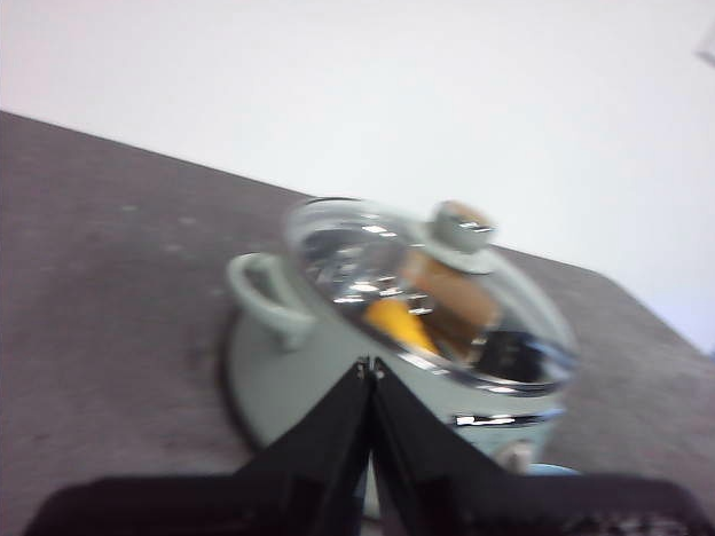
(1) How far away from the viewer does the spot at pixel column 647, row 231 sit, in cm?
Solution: 115.1cm
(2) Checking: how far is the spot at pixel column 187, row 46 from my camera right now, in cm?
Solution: 70.7cm
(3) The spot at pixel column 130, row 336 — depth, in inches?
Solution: 16.5in
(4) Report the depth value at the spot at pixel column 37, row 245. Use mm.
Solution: 472mm
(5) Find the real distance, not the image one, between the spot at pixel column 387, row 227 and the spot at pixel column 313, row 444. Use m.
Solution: 0.399m
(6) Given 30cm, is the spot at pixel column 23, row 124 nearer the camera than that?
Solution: No
